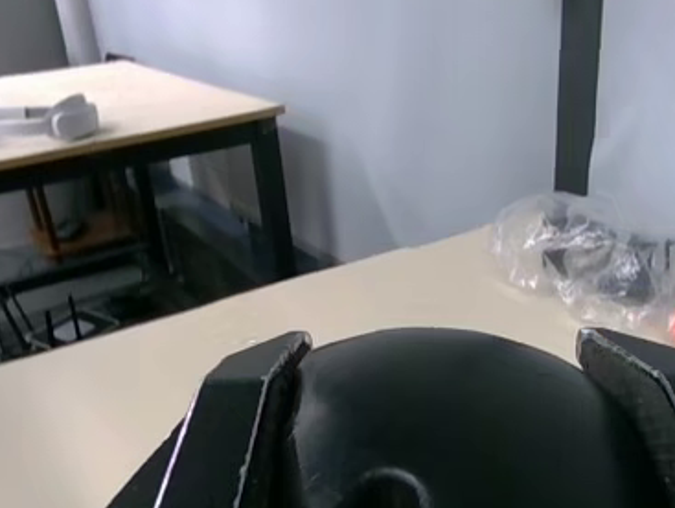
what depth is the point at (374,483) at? Around 65 mm.
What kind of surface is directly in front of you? a plain beige tabletop
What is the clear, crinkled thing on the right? a transparent plastic bag
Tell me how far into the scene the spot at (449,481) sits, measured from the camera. Around 64 mm.
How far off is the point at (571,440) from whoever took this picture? Around 69 mm.
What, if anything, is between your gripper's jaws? a smooth, rounded black object
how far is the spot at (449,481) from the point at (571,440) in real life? Around 14 mm.
